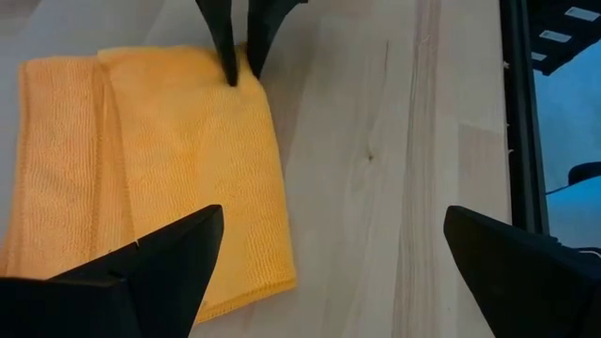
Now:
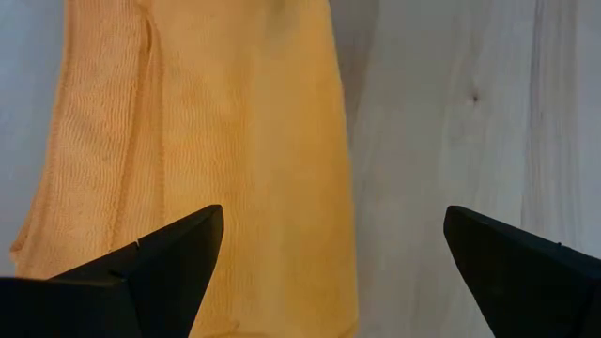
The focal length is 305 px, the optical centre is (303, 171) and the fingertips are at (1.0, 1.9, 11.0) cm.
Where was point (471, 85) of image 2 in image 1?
[367, 147]
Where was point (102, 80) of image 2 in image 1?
[61, 137]
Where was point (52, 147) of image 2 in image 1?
[20, 196]
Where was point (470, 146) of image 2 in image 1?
[366, 194]
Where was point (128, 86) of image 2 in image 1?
[86, 140]
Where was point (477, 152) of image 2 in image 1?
[370, 198]
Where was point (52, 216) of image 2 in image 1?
[26, 255]
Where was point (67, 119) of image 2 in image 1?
[31, 172]
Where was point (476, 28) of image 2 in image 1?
[372, 105]
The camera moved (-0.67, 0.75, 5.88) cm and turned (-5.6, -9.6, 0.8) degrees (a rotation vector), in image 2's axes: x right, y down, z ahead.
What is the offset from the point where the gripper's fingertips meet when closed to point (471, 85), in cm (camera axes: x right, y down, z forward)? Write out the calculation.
Match in image 1: (367, 147)
Lens distortion: small
Corrected for the turn = (367, 147) rotated by (5.6, 9.6, -0.8) degrees = (424, 113)
Parallax in x = 424 - 471 = -47 px
Pixels from centre = 424 - 303 = 121 px
Depth = (focal length × move right - pixels from centre × move ahead) / parallax = (305 × (-0.67) - 121 × 5.88) / (-47) = (-204.35 - 711.48) / (-47) = -915.83 / (-47) = 19.5 cm
Right of the camera ≈ 10.9 cm
Down from the camera ≈ -5.6 cm
Offset = (right, down, depth) - fingertips = (10.9, -5.6, 19.5) - (1.0, 1.9, 11.0) = (9.9, -7.5, 8.5) cm
If I closed now, would that point be between the fingertips? no
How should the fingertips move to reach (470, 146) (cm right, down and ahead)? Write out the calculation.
Match in image 1: (366, 194)
Lens distortion: small
Corrected for the turn = (366, 194) rotated by (5.6, 9.6, -0.8) degrees = (422, 163)
Parallax in x = 422 - 470 = -48 px
Pixels from centre = 422 - 303 = 119 px
Depth = (focal length × move right - pixels from centre × move ahead) / parallax = (305 × (-0.67) - 119 × 5.88) / (-48) = (-204.35 - 699.72) / (-48) = -904.07 / (-48) = 18.8 cm
Right of the camera = (x - centre x) × depth / focal length = (470 - 303) × 18.8 / 305 = 10.3 cm
Down from the camera = (y - centre y) × depth / focal length = (146 - 171) × 18.8 / 305 = -1.5 cm
Offset = (right, down, depth) - fingertips = (10.3, -1.5, 18.8) - (1.0, 1.9, 11.0) = (9.3, -3.4, 7.8) cm
If I closed now, would that point be between the fingertips? no
